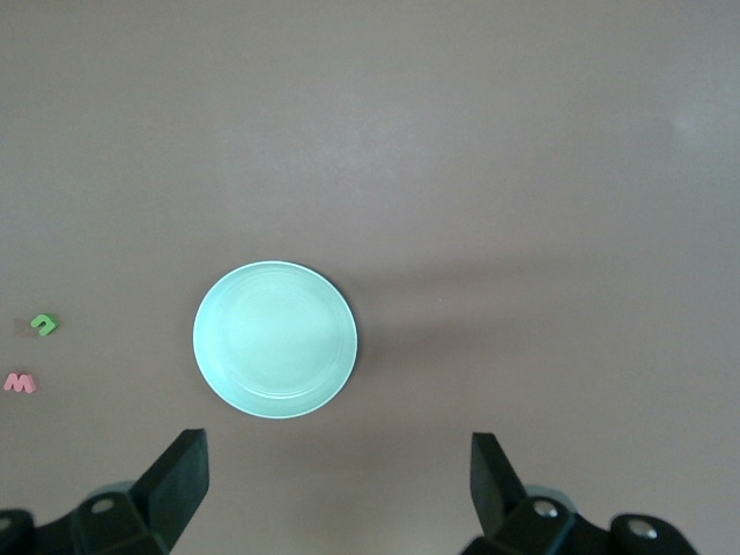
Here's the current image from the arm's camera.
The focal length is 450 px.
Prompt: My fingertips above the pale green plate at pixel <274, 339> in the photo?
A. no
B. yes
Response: A. no

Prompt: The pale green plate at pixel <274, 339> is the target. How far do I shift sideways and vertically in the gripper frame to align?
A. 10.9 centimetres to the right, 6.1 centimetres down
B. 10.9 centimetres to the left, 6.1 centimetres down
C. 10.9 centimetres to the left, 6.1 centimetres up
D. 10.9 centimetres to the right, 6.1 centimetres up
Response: B. 10.9 centimetres to the left, 6.1 centimetres down

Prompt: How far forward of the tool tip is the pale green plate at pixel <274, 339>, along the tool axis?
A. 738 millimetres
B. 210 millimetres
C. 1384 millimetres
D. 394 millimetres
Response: D. 394 millimetres

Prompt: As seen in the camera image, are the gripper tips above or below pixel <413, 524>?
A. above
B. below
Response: A. above

